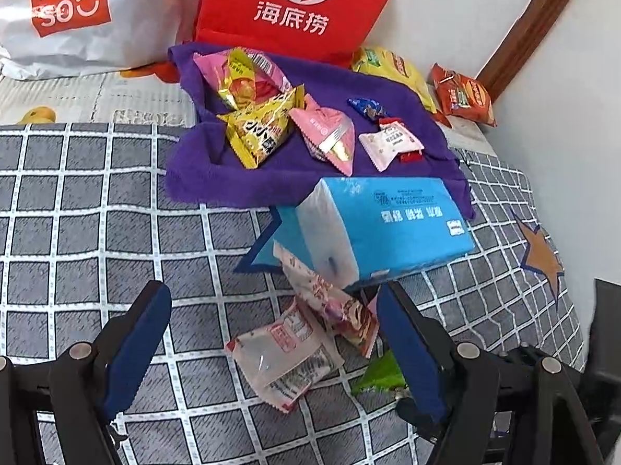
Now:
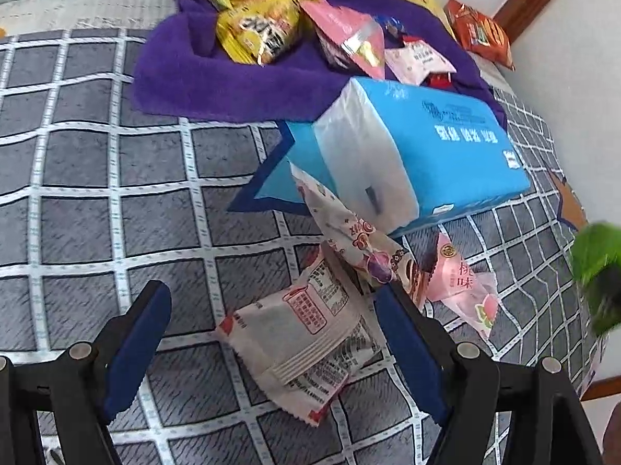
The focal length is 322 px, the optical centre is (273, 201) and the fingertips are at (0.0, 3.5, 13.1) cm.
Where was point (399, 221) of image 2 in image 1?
[347, 281]
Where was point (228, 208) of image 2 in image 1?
[234, 270]
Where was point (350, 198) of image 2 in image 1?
[318, 264]
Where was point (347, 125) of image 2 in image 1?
[317, 212]
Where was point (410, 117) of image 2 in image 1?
[361, 208]
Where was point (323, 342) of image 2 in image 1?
[293, 358]
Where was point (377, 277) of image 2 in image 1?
[332, 318]
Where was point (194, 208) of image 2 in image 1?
[211, 270]
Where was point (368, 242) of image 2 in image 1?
[326, 295]
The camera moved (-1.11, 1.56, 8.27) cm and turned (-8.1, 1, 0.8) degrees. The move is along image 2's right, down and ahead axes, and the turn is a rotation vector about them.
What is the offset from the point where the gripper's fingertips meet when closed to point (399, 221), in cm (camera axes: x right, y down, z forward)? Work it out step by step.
Same point in image 1: (347, 281)
Lens distortion: small
Without the rotation = (347, 281) rotated by (8.1, -1, -0.8) degrees = (340, 233)
Disparity in x = 340 - 399 = -59 px
Pixels from centre = 340 - 273 = 67 px
Depth = (focal length * move right - pixels from centre * move ahead) / disparity = (322 * (-1.11) - 67 * 8.27) / (-59) = (-357.42 - 554.09) / (-59) = -911.51 / (-59) = 15.4 cm
Right of the camera: about 6.4 cm
Down from the camera: about 1.0 cm
From the fingertips = (right, down, depth) - fingertips = (6.4, 1.0, 15.4) - (0.0, 3.5, 13.1) = (6.4, -2.5, 2.3) cm
Between the fingers? no
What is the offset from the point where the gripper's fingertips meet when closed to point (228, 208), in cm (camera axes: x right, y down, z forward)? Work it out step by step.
Same point in image 1: (234, 270)
Lens distortion: too large to triangulate
Estimated depth: about 16.5 cm
Right of the camera = (x - centre x) * depth / focal length = (228 - 273) * 16.5 / 322 = -2.3 cm
Down from the camera = (y - centre y) * depth / focal length = (208 - 201) * 16.5 / 322 = 0.4 cm
From the fingertips = (right, down, depth) - fingertips = (-2.3, 0.4, 16.5) - (0.0, 3.5, 13.1) = (-2.3, -3.1, 3.4) cm
Between the fingers? no
